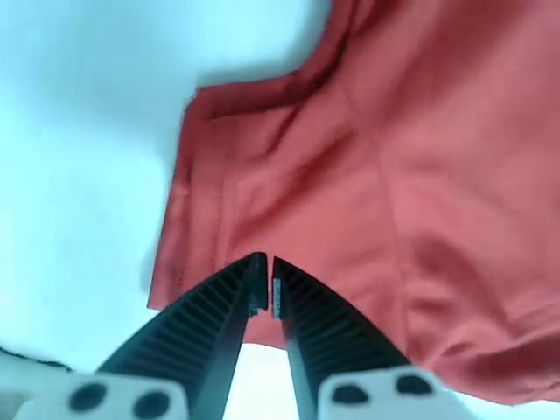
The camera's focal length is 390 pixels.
1. Tell me how far into the scene pixel (531, 307) sits, measured from the camera. I need it in inches.
Around 7.1 inches.
2. The red shirt seen at (394, 175) or pixel (453, 314), farther from camera?
Pixel (453, 314).
3. What's the range from the camera to pixel (541, 38)? I need it in inches.
Around 5.2 inches.
4. If you measured from the camera, how much farther would pixel (72, 68) be than pixel (74, 395)? I need it in inches.
Around 2.7 inches.
5. Guess how far pixel (393, 161) is from the lens. I need it in inches.
Around 5.9 inches.
